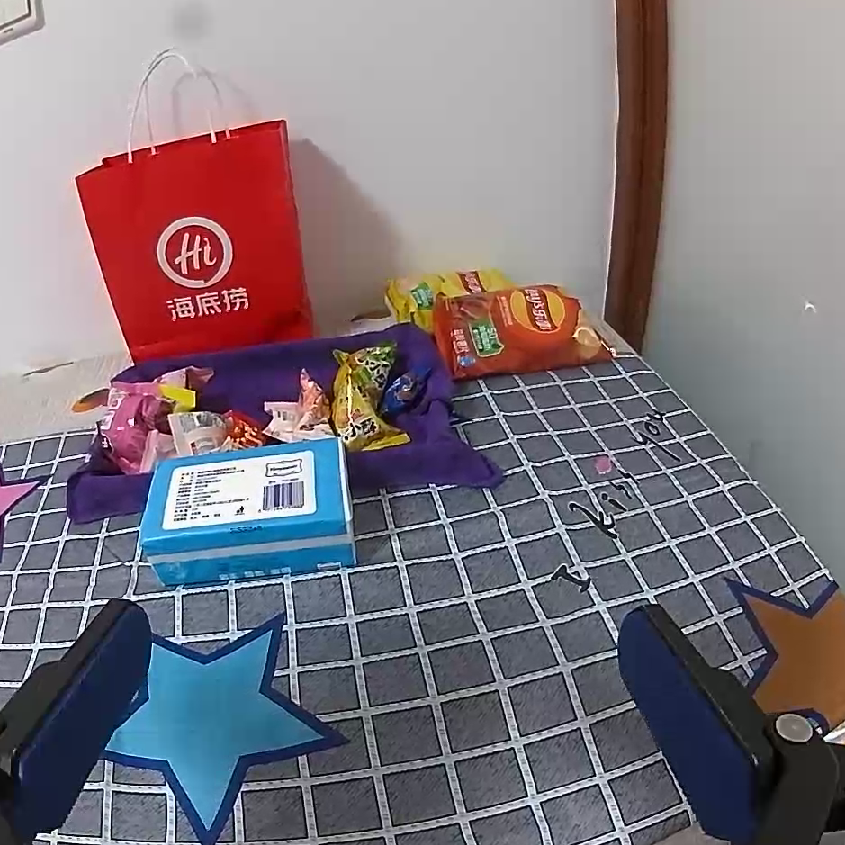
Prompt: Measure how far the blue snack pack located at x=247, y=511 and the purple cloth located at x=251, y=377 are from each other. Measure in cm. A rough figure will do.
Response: 26cm

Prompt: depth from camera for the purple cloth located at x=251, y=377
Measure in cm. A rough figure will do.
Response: 61cm

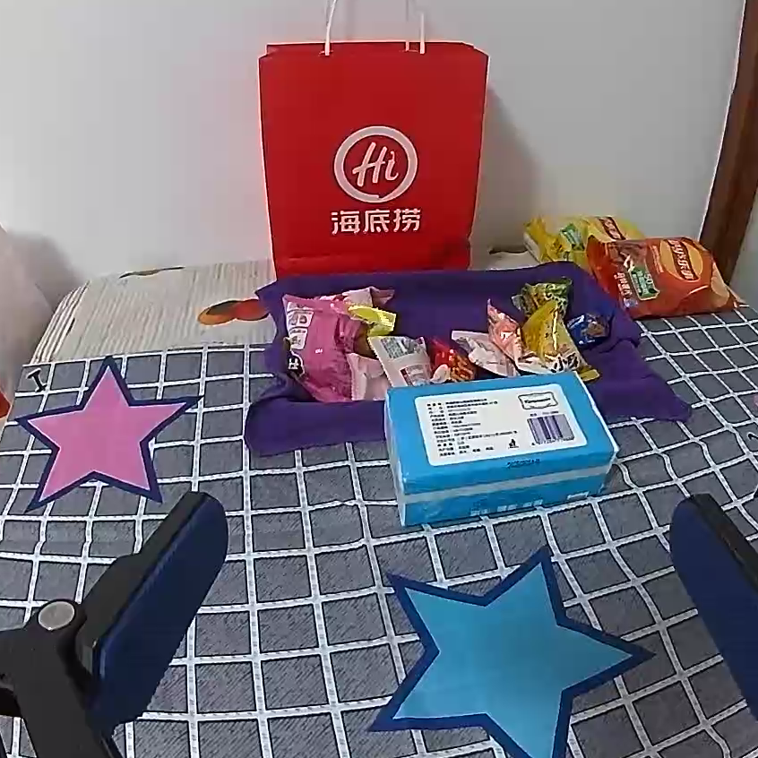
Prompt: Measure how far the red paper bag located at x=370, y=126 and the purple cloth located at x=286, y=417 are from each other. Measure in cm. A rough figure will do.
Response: 29cm

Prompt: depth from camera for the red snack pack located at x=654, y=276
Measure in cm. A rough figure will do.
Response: 62cm

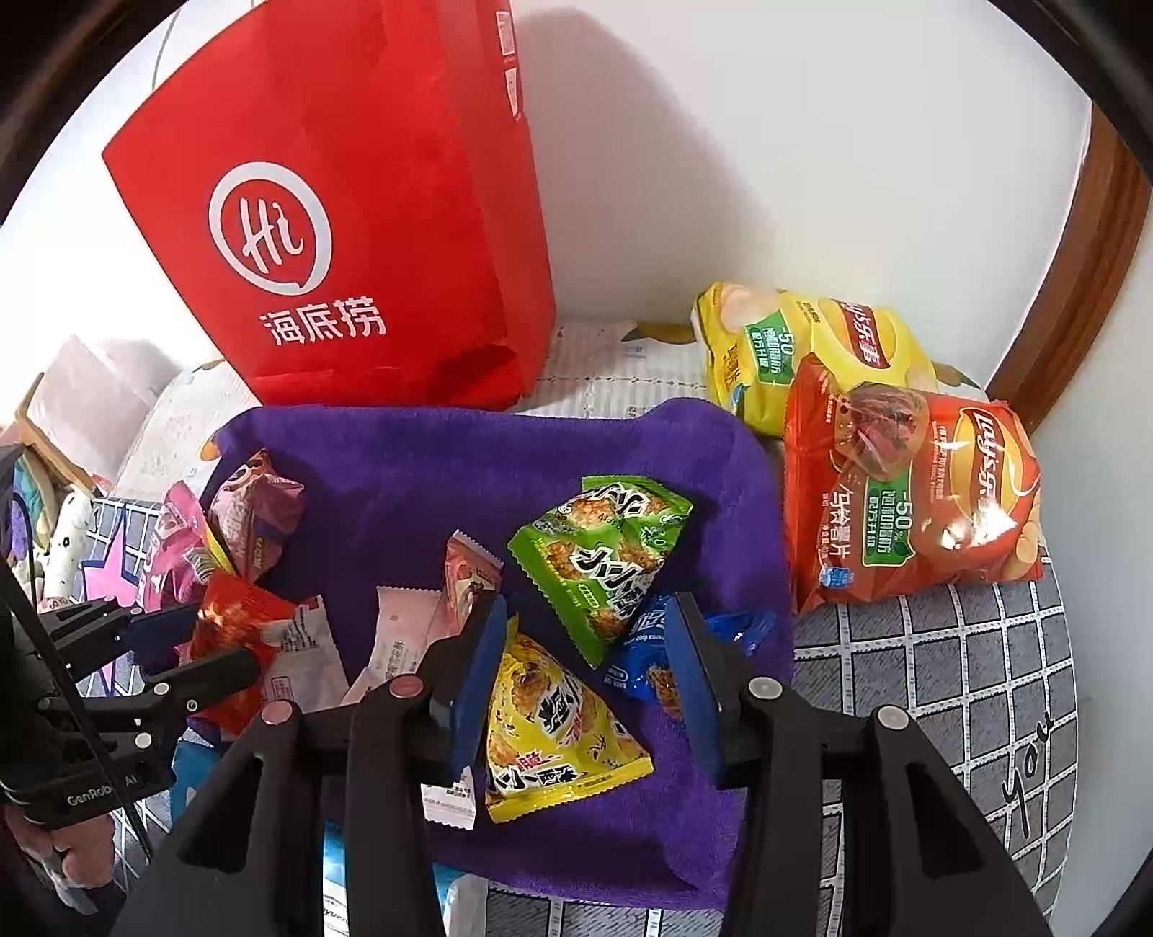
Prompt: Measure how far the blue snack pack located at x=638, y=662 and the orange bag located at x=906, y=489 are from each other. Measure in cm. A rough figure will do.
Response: 15cm

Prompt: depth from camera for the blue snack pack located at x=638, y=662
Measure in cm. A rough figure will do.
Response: 17cm

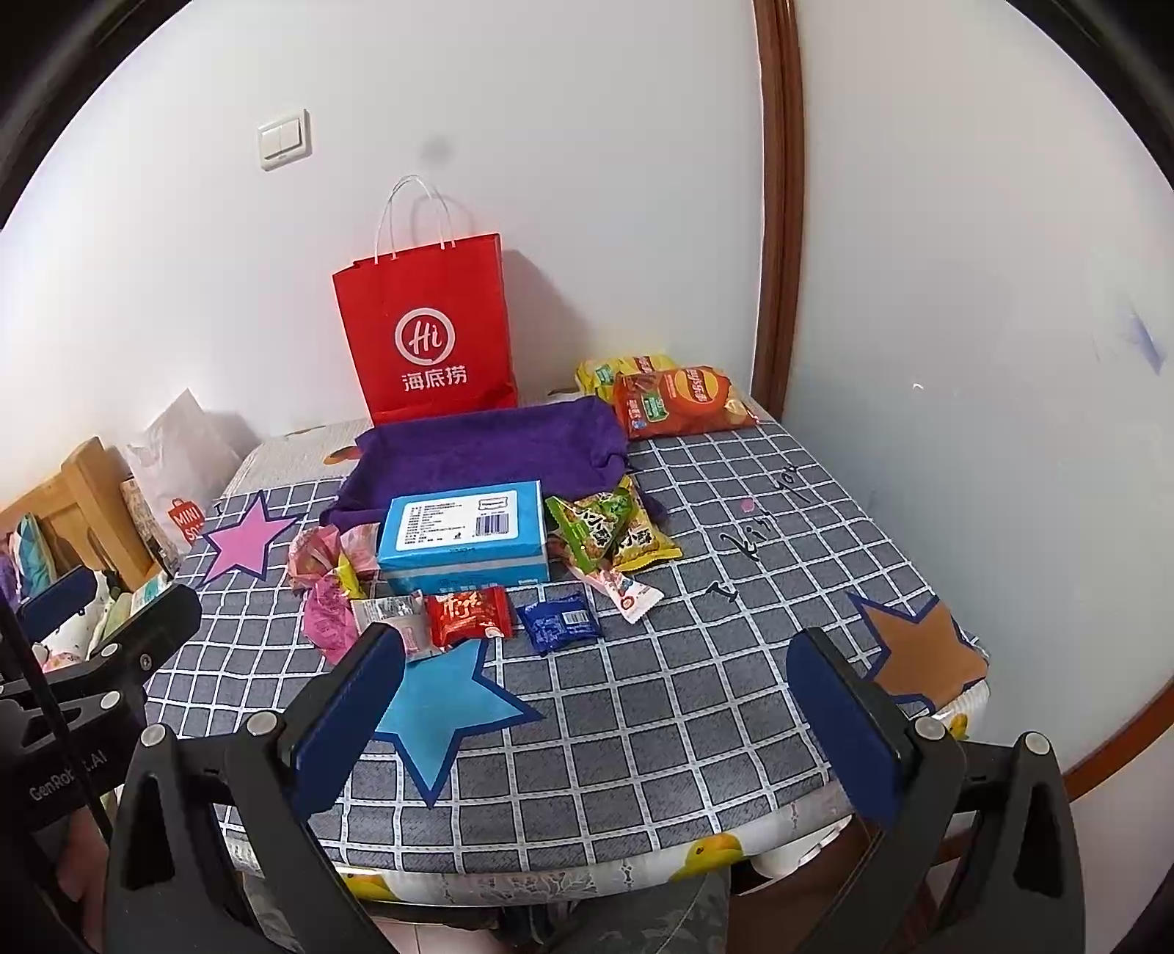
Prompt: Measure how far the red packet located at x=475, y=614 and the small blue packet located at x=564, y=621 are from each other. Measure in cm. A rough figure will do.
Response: 8cm

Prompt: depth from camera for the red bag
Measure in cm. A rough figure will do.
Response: 54cm

